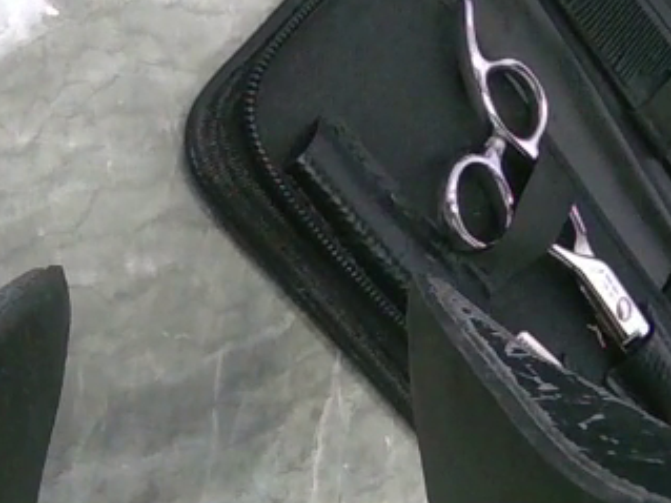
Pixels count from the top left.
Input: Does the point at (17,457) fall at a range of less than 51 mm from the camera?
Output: No.
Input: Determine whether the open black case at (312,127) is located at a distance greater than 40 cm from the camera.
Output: No.
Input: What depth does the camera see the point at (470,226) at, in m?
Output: About 0.234 m.
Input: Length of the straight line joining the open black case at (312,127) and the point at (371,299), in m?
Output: About 0.042 m.
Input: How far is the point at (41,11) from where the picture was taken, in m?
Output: About 0.177 m.
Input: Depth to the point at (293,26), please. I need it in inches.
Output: About 7.8 in.
